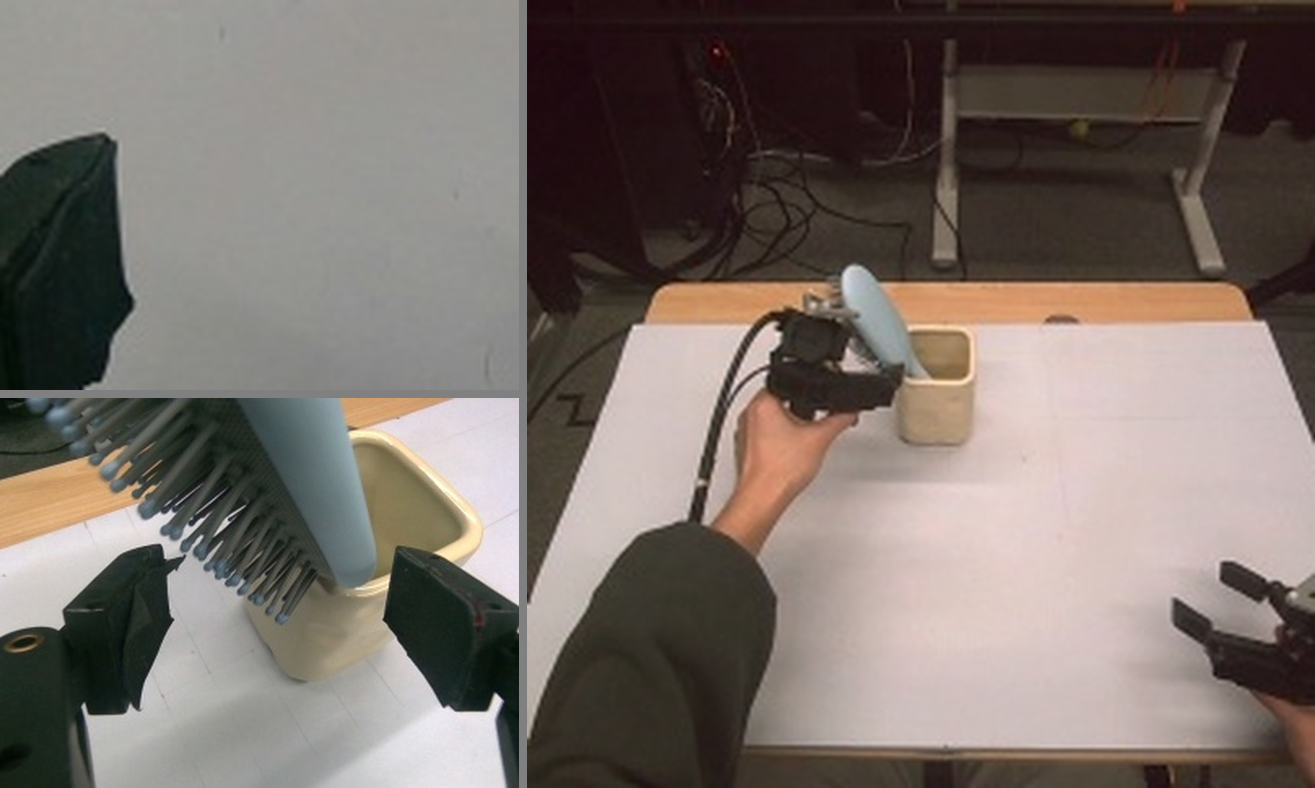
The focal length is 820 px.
From the lens, point x=502, y=115 is about 18.7 cm away.
Of the two, point x=259, y=58 and point x=449, y=217, the one nearest the camera is point x=449, y=217.
Point x=88, y=66 sits 22.9 cm from the camera.
